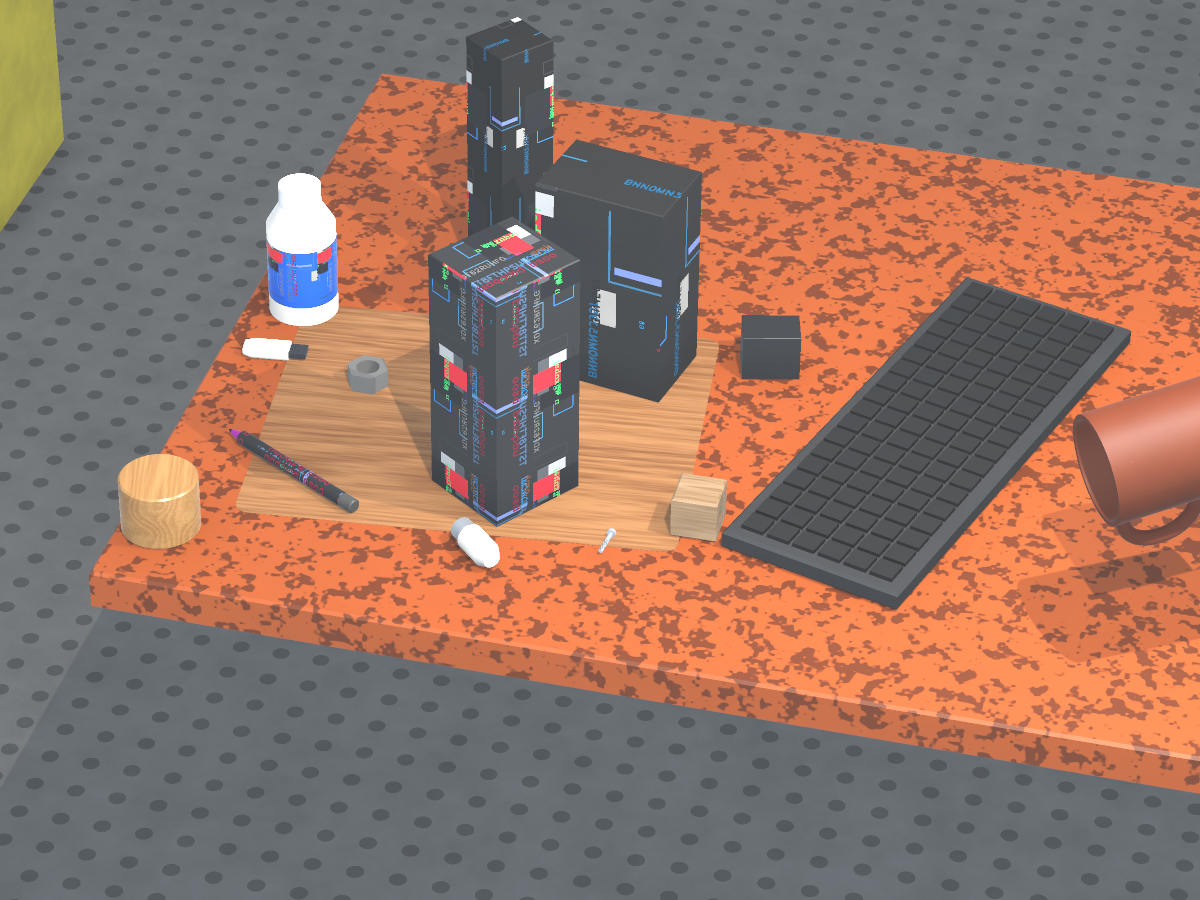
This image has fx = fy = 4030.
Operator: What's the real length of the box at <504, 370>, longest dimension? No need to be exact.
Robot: 0.2 metres
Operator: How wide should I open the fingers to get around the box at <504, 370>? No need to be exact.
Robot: 0.1 metres
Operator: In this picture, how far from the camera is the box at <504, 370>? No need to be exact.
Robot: 2.6 metres
